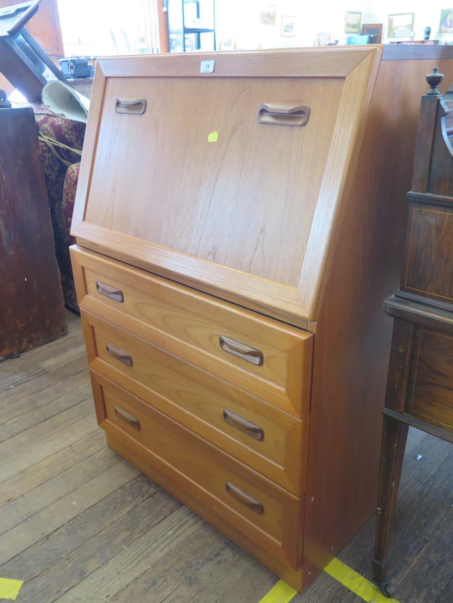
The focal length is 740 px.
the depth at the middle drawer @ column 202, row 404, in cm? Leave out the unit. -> 203.5
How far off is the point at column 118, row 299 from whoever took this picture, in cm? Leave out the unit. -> 217.5
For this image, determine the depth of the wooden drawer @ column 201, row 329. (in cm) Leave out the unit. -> 193.1
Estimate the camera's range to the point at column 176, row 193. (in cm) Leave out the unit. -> 195.6
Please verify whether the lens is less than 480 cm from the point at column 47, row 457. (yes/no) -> yes
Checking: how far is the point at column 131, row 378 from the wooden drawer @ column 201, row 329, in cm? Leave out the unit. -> 45.2
